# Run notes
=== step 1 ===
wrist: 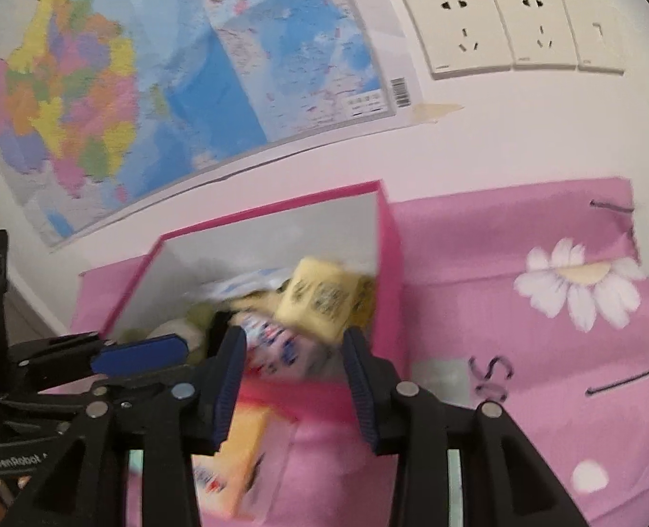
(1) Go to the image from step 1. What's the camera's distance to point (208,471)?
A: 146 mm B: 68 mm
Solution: A
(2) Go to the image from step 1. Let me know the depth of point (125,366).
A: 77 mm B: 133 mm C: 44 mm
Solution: B
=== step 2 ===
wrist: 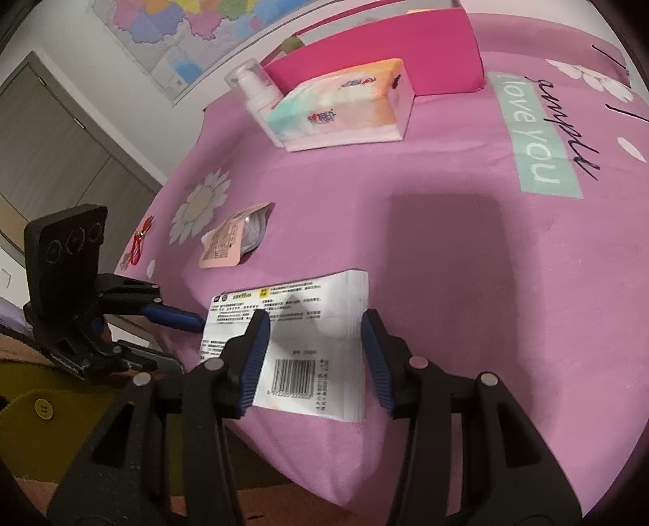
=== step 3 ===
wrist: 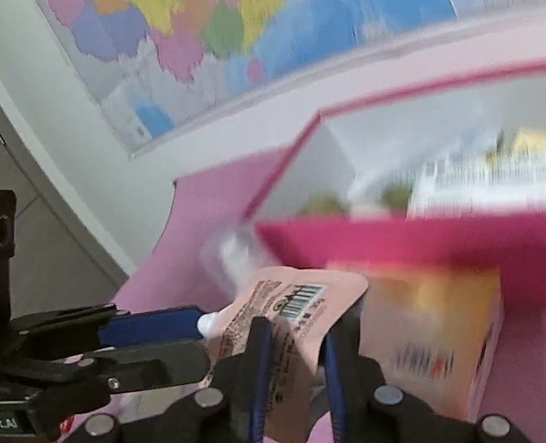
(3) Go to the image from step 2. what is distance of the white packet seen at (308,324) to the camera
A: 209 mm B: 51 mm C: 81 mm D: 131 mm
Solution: D
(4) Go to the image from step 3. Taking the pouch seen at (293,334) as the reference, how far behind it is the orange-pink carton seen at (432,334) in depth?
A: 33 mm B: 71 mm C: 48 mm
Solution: C
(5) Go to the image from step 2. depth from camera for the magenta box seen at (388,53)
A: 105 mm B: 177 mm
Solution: B
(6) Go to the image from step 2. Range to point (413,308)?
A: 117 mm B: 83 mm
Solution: A
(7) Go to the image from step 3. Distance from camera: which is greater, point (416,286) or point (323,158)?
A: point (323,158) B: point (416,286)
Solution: A
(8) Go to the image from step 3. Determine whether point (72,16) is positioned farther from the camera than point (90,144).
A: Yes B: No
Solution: B
